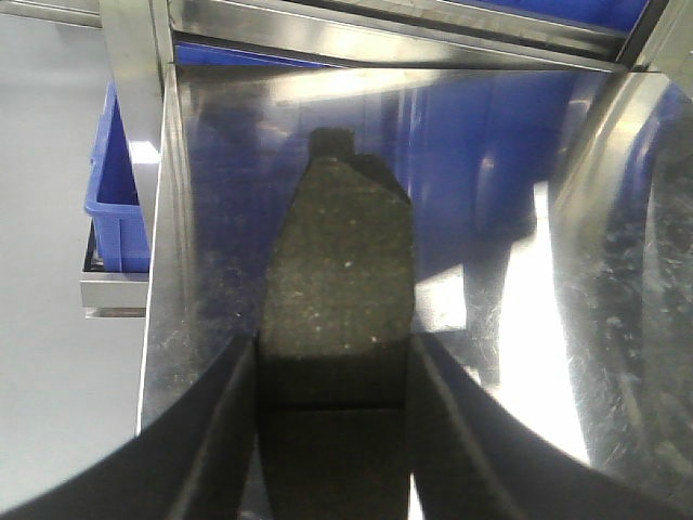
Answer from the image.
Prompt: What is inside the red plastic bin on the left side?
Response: The plastic bin on the left is blue, not red, and no contents can be made out in it.

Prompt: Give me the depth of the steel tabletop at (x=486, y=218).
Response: roughly 45.4 centimeters

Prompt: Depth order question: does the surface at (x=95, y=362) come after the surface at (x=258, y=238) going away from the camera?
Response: yes

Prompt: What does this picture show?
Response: It shows a dark, elongated object between two gripper fingers above a reflective metal surface.

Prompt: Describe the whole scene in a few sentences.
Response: A dark, glossy, elongated object with a stubby tip is in the middle of the view, between two dark gripper fingers. Behind it is a shiny steel surface with bright reflections and metal rails along its edges. A blue plastic bin and a plain grey floor can be seen to the left.

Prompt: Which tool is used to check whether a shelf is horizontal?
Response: A spirit level

